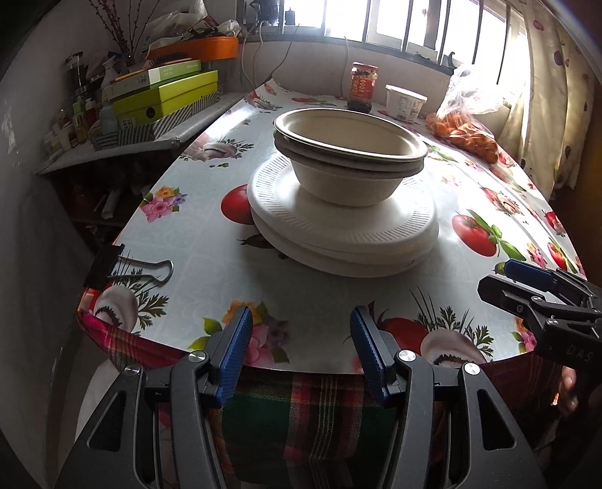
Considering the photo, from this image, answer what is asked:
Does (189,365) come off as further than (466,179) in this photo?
No

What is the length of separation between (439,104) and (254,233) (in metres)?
0.855

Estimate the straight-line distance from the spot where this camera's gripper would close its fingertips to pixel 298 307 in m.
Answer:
0.016

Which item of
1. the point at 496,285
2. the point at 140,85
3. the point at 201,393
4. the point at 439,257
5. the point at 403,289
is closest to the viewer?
the point at 201,393

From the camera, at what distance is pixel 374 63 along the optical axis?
547 mm

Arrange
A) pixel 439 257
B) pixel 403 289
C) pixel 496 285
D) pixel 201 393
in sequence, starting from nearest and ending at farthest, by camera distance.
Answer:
1. pixel 201 393
2. pixel 496 285
3. pixel 403 289
4. pixel 439 257

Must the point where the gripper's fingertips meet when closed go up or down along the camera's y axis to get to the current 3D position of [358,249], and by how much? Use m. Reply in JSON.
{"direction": "up", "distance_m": 0.036}

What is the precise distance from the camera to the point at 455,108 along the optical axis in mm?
404

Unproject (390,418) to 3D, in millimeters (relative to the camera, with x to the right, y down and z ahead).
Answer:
(52, 94, 98)

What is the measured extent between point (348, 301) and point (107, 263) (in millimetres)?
209

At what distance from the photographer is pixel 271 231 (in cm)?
16.6

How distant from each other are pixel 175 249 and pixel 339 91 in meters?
0.754

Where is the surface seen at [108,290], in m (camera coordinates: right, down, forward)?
(-0.157, 0.031, 0.140)

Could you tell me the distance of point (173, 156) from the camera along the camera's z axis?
393 millimetres

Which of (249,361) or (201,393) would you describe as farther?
(249,361)

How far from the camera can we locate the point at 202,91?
452mm

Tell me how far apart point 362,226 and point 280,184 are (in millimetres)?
88

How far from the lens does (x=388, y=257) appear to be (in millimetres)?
145

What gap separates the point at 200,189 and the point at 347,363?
218mm

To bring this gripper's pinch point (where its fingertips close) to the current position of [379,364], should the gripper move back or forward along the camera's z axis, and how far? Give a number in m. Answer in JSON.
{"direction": "back", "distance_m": 0.057}

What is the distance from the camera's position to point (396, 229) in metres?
0.164

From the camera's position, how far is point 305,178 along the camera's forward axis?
18.0 centimetres

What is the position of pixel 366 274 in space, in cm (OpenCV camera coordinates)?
(4.5, 1.5, 14.9)

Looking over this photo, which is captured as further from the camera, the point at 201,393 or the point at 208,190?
the point at 208,190

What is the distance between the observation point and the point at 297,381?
0.113 metres

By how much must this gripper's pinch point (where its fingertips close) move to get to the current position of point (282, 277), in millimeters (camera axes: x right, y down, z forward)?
(-11, -17, 31)

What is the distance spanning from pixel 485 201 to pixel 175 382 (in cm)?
41.0
